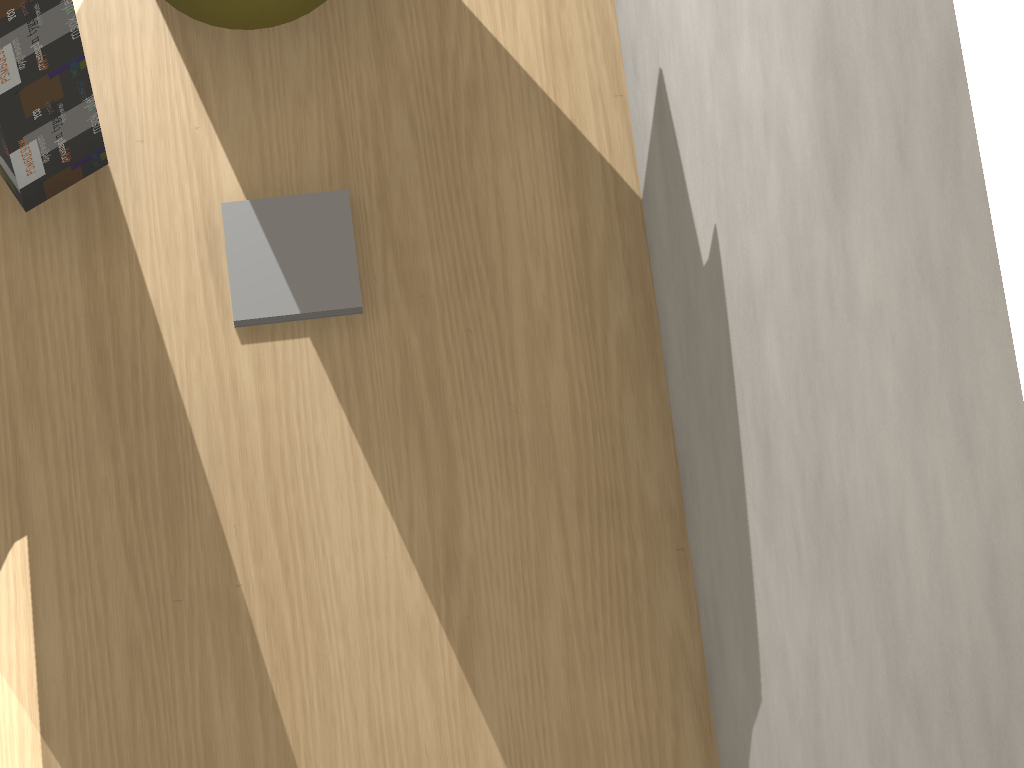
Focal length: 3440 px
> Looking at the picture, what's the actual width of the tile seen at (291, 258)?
I'd put it at 5 centimetres.
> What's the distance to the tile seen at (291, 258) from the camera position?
Roughly 126 centimetres from the viewpoint.
